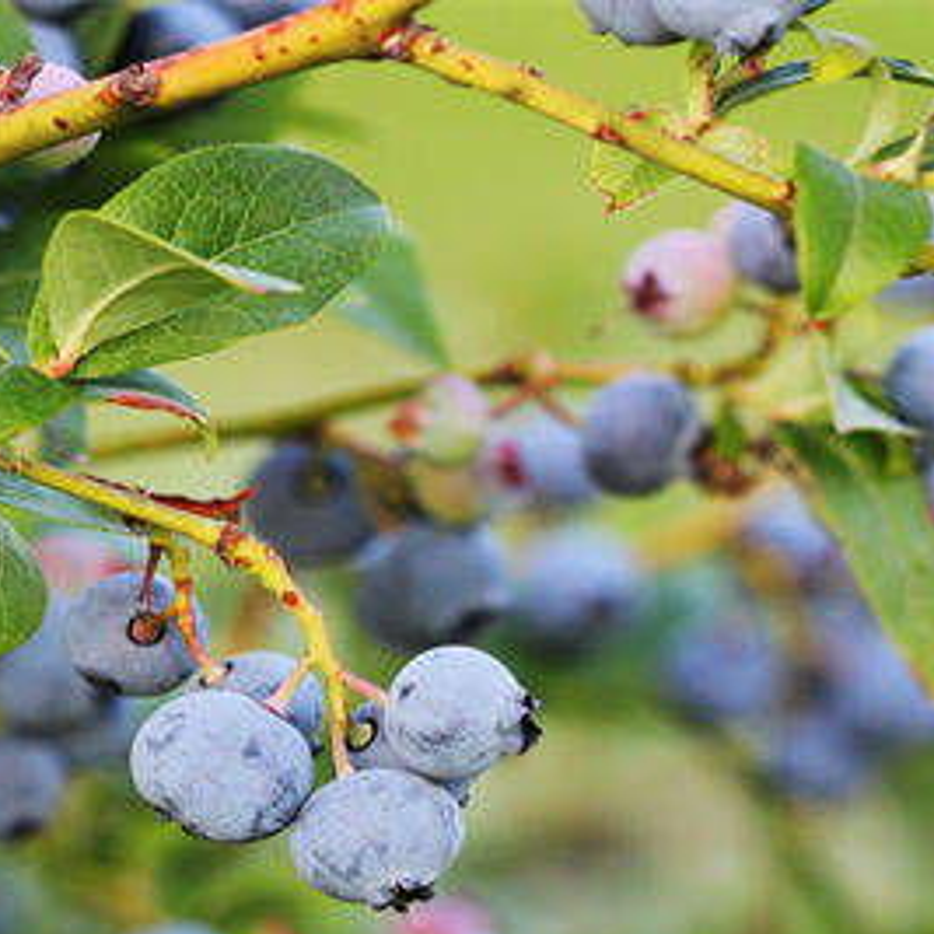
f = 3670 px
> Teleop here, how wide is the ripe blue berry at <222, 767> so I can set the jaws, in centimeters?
1.5 centimeters.
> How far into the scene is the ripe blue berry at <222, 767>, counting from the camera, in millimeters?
291 millimeters.
